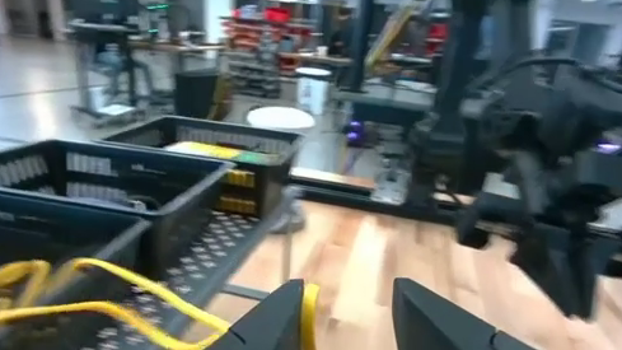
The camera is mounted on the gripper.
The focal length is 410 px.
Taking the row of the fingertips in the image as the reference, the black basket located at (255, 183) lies above it.
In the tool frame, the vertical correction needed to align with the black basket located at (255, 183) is 3 cm down.
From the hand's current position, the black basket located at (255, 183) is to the left.
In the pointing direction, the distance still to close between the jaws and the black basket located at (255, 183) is 22 cm.
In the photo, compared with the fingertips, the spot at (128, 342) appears lower.
